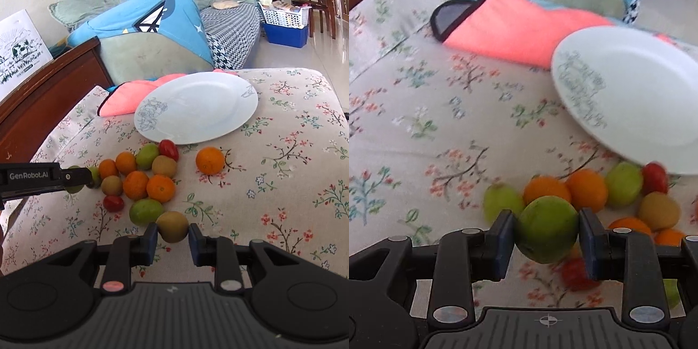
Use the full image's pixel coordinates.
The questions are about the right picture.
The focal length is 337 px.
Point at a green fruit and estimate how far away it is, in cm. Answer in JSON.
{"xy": [546, 230], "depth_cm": 13.2}
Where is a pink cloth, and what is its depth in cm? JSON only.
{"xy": [513, 32], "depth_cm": 33.3}
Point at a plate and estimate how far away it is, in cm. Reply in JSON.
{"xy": [644, 99], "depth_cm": 32.5}
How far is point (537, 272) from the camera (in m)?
0.197
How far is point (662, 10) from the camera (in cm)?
136.3
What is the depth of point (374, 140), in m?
0.236
